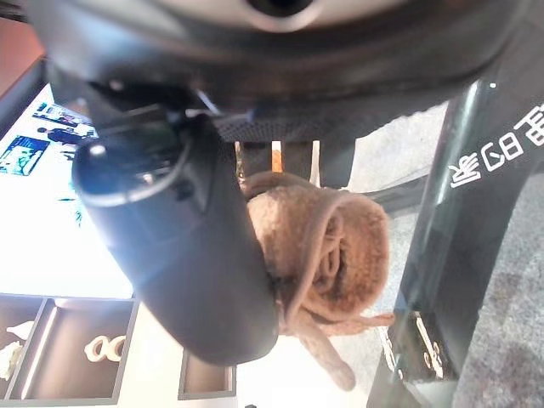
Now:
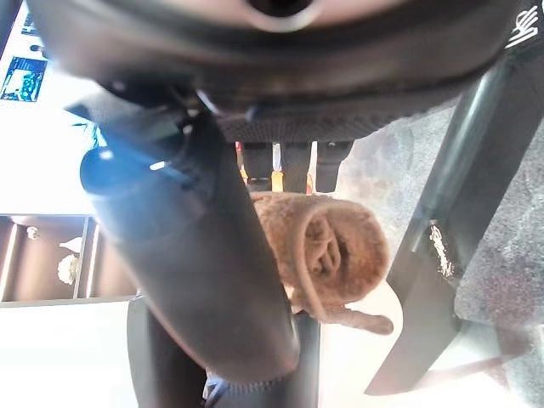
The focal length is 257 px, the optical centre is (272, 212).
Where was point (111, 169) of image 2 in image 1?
moved
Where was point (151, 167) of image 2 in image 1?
moved
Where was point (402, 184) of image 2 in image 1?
hidden
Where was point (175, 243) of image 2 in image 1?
moved
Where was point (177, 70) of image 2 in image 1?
on the gripper
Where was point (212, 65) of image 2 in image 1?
on the gripper
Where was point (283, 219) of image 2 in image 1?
moved
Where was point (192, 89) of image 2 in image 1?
on the gripper
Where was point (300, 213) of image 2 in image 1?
moved
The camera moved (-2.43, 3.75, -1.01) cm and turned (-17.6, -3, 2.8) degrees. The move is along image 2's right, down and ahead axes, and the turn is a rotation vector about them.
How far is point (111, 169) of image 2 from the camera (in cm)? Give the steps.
Same point in image 1: it moved, so can't triangulate
Depth ≈ 5.4 cm
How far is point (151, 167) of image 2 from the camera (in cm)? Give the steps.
Same point in image 1: it moved, so can't triangulate
Depth ≈ 5.6 cm
